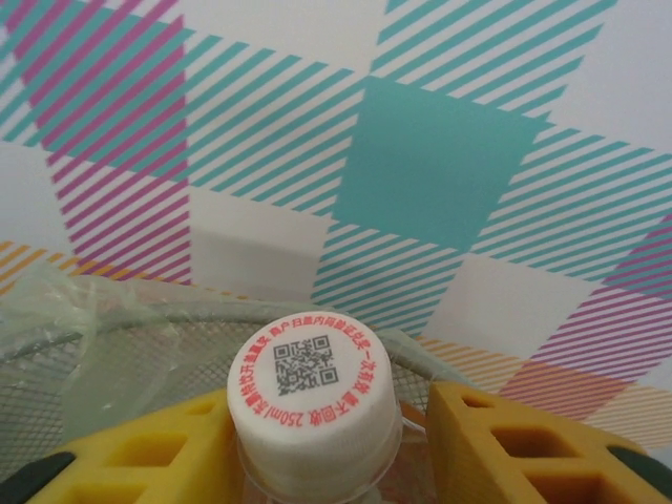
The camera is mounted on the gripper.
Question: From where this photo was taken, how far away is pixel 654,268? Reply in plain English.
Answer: Pixel 654,268 has a depth from the camera of 24.6 centimeters.

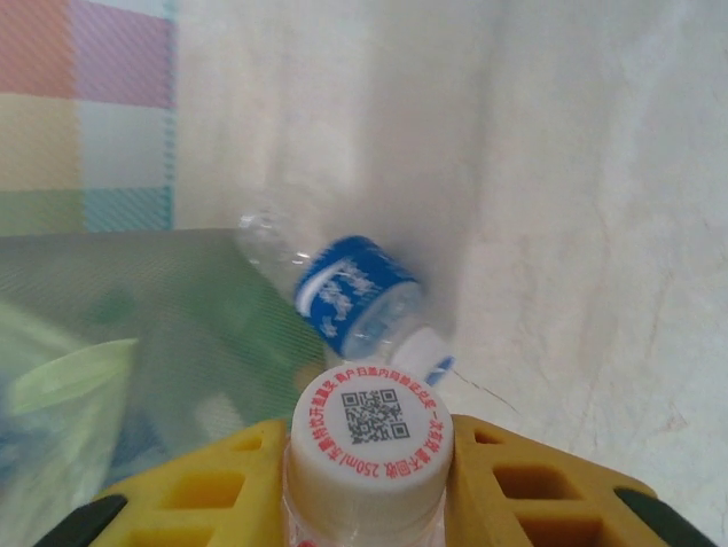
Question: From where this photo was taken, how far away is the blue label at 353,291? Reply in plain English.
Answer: The blue label at 353,291 has a depth from the camera of 23.7 centimeters.

